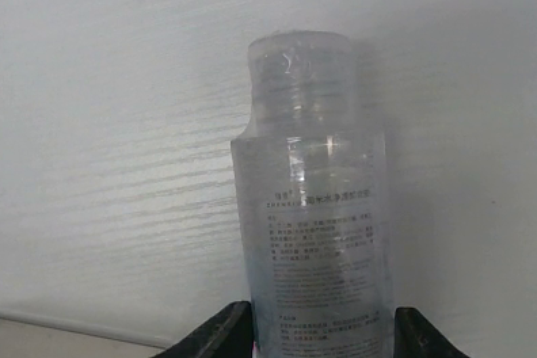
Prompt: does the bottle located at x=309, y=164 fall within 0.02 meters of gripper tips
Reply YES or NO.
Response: NO

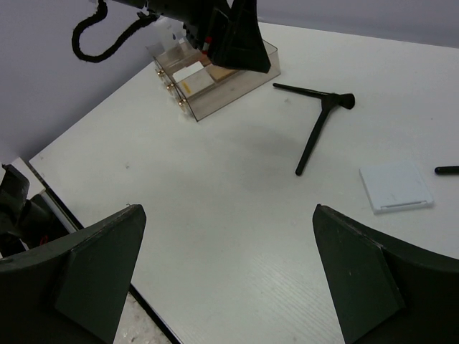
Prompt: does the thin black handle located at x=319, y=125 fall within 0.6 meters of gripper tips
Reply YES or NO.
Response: YES

